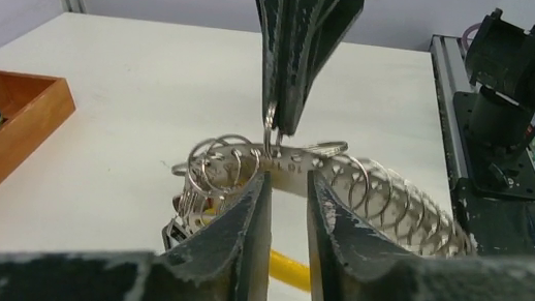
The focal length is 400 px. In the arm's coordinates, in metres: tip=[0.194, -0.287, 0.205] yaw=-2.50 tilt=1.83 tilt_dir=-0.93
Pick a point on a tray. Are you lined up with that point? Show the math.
Tray: at (34, 103)
Where the gripper would land, going straight down: (288, 181)
Gap right in the picture ≈ -0.288 m
Gap up in the picture ≈ 0.268 m
Picture right, in the arm's axes = (cos(yaw), sin(yaw)) = (cos(-2.50), sin(-2.50)) = (-0.801, -0.598)
Picture up, in the arm's axes = (-sin(yaw), cos(yaw)) = (0.598, -0.801)
Move = gap right × picture right + gap up × picture up = -0.288 × (-0.801, -0.598) + 0.268 × (0.598, -0.801) = (0.391, -0.042) m
Goal = tip + move = (0.194, -0.287) + (0.391, -0.042) = (0.585, -0.329) m
Distance to move = √(0.391² + (-0.042)²) = 0.393 m
Lined up (within 0.02 m)? 0.393 ≥ 0.02, so no
